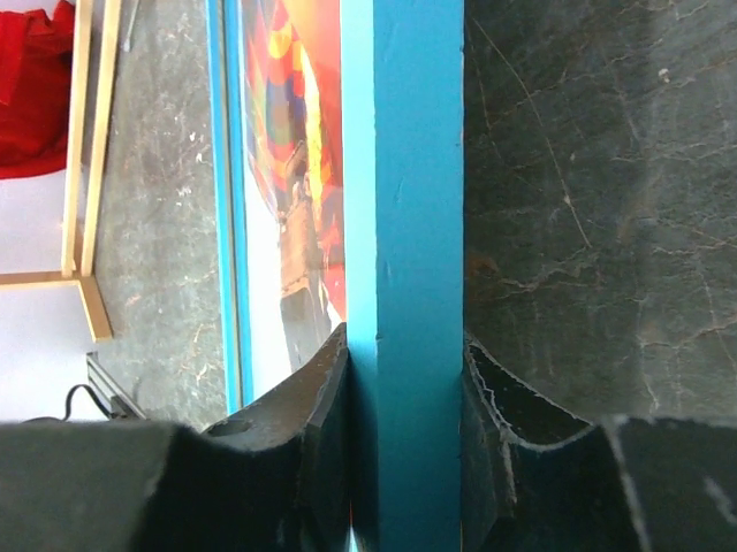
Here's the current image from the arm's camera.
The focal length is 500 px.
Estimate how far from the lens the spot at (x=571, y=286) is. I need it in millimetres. 188 millimetres
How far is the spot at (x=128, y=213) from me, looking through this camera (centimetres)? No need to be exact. 67 centimetres
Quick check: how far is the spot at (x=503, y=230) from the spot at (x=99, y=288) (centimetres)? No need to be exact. 80 centimetres
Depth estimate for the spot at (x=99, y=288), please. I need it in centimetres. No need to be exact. 84 centimetres
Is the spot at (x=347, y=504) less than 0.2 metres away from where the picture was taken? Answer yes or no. Yes
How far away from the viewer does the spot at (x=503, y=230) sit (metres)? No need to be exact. 0.21 metres
